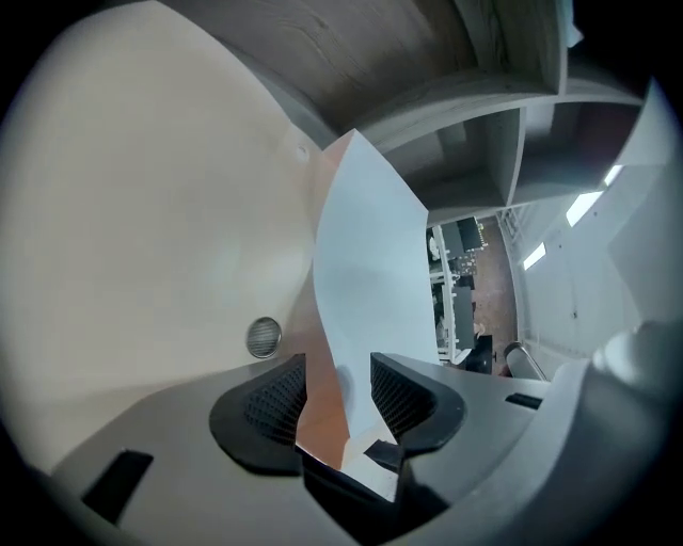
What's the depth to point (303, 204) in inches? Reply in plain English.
Point (303, 204) sits 5.9 inches from the camera.
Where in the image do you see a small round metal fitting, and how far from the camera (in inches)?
(265, 337), 4.0 inches
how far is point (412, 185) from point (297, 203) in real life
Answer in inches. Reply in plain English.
The direct distance between point (297, 203) and point (412, 185) works out to 15.8 inches.
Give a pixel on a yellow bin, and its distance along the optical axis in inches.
I don't see the yellow bin anywhere in the frame.
